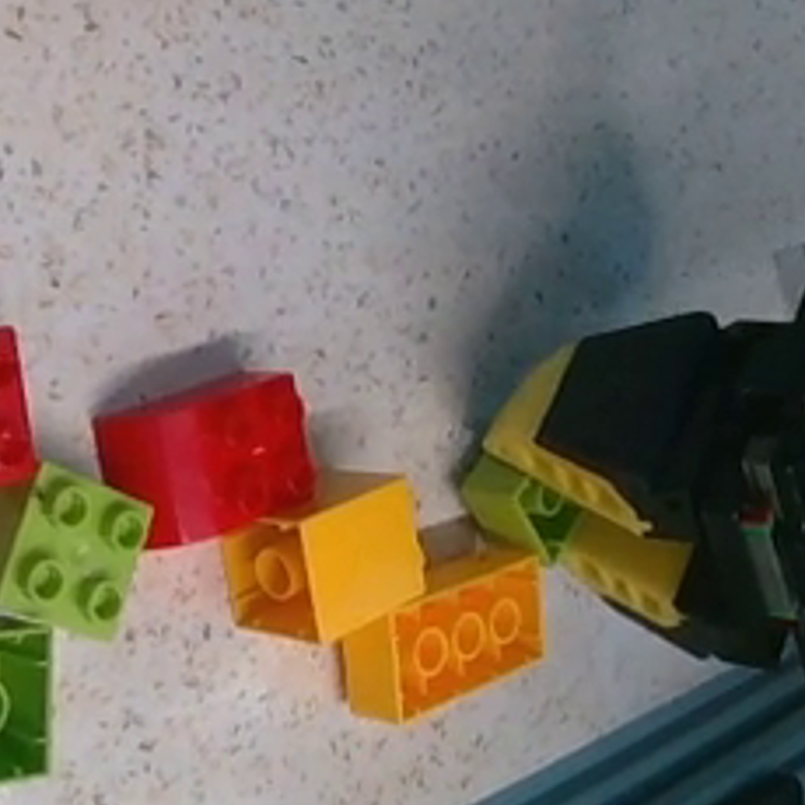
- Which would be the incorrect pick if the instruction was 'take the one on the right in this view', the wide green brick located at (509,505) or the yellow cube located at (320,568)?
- The yellow cube
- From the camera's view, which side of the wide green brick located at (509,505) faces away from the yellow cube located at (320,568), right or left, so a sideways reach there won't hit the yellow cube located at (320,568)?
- Right
